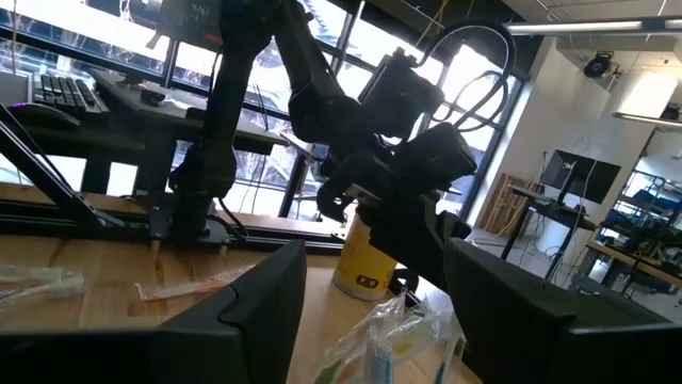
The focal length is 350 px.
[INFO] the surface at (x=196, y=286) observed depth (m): 0.49
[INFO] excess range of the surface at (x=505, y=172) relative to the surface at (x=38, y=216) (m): 4.56
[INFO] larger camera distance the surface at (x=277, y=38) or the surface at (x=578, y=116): surface at (x=578, y=116)
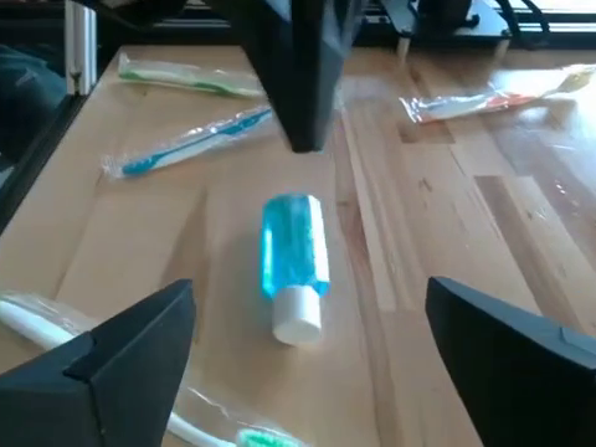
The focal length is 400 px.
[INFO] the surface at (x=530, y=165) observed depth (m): 0.31
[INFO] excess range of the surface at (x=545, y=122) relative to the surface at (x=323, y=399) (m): 0.17
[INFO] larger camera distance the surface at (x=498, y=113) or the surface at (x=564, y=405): surface at (x=498, y=113)
